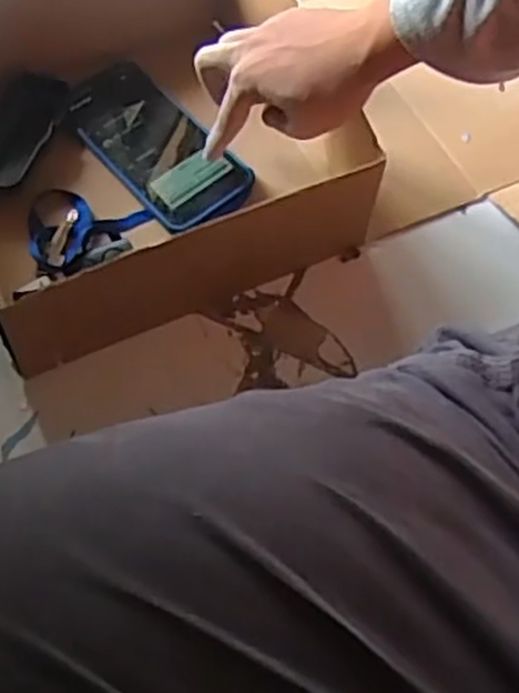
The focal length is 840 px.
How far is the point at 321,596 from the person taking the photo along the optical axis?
32.2 centimetres

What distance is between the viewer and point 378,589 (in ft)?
1.089

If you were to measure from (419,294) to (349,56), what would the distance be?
7.16 inches

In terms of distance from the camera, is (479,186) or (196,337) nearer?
(196,337)

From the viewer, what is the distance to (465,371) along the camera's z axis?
41.7 centimetres

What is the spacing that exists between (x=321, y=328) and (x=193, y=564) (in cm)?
28.8

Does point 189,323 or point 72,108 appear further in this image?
point 72,108

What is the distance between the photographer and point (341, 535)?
336mm

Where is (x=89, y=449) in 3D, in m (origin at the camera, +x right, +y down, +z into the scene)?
(-0.069, 0.040, 0.346)

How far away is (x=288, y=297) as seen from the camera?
59.3 centimetres

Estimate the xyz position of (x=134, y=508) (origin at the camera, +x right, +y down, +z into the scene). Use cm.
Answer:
(-4.6, 5.7, 31.8)

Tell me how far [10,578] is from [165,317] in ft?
0.960

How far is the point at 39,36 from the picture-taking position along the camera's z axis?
61.0 cm

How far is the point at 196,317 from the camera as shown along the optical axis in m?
0.575

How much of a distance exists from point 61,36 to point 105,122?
77 millimetres

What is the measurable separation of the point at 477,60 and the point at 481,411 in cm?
19.5

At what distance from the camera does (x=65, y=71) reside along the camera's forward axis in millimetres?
633

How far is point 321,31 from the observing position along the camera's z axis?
1.648 ft

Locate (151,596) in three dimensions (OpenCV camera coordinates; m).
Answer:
(-0.038, 0.084, 0.303)

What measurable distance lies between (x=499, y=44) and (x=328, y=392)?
0.687ft

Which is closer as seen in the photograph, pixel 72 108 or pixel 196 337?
pixel 196 337
